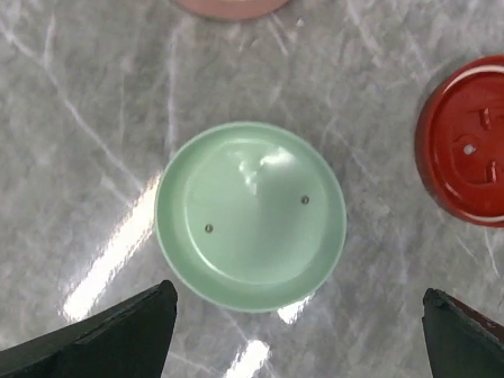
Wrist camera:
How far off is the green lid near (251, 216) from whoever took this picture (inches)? about 11.1 in
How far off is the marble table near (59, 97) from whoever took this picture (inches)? about 10.2 in
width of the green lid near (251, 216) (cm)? about 11.2 cm
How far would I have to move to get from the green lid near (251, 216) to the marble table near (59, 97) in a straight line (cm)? about 13.4 cm
